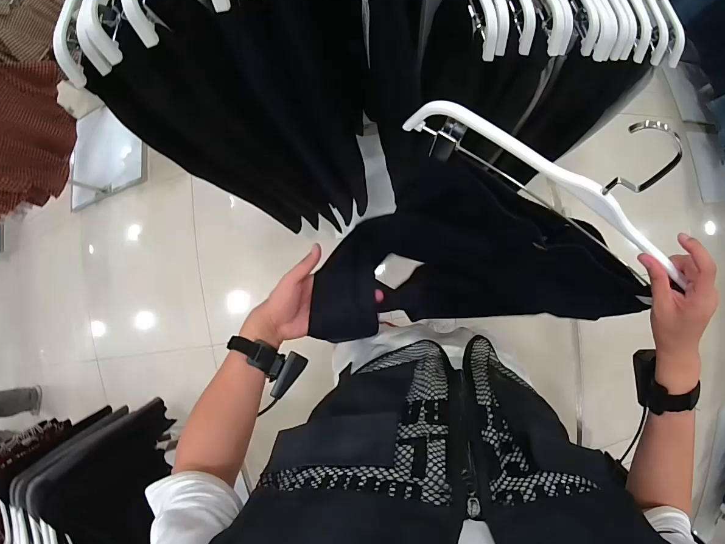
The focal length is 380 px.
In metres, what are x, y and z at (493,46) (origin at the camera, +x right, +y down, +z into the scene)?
(0.136, -0.247, 0.333)

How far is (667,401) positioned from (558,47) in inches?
16.13

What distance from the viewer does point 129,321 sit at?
5.460 ft

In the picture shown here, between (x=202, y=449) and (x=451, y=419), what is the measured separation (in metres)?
0.278

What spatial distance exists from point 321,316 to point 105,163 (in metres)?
1.780

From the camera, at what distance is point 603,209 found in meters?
0.276

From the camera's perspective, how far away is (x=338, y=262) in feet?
1.755

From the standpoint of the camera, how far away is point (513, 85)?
441 mm

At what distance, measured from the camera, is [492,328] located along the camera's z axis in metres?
1.498

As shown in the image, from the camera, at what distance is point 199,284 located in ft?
5.074

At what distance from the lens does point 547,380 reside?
1.483 meters

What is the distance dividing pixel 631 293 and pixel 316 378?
0.622 m

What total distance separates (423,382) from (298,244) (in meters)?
1.192

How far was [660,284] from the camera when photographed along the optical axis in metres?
0.273

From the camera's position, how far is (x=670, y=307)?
10.54 inches

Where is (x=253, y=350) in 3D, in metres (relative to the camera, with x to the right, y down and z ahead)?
(-0.142, 0.099, 0.463)

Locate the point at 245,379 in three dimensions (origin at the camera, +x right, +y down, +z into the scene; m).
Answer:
(-0.149, 0.133, 0.443)
